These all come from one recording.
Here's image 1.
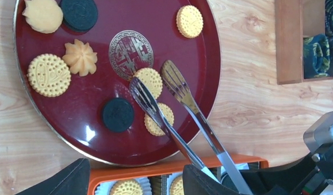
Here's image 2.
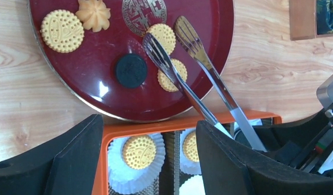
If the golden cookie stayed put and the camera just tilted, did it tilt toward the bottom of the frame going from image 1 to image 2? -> yes
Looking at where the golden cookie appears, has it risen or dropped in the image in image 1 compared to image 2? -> dropped
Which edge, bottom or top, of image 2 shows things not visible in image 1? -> bottom
